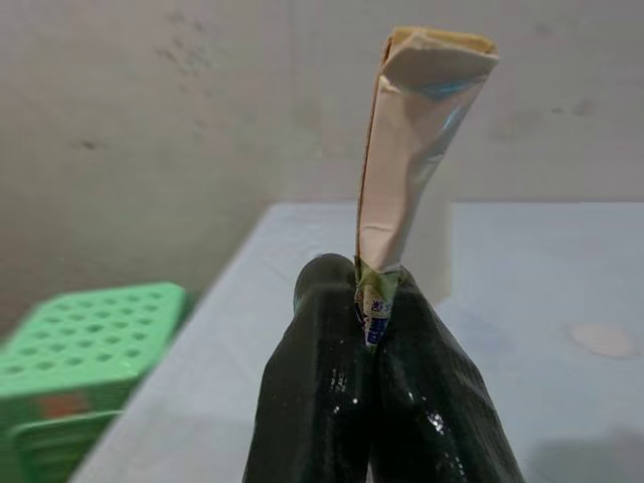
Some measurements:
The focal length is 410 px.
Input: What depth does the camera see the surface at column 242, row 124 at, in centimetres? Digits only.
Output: 77.4
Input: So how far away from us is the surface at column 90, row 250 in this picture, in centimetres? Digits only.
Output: 86.5
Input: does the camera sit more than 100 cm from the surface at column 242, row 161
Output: no
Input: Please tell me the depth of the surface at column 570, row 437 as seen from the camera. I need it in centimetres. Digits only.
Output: 26.6
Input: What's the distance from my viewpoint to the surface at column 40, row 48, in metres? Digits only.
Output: 0.760
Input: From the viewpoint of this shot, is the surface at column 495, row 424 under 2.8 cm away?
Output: no
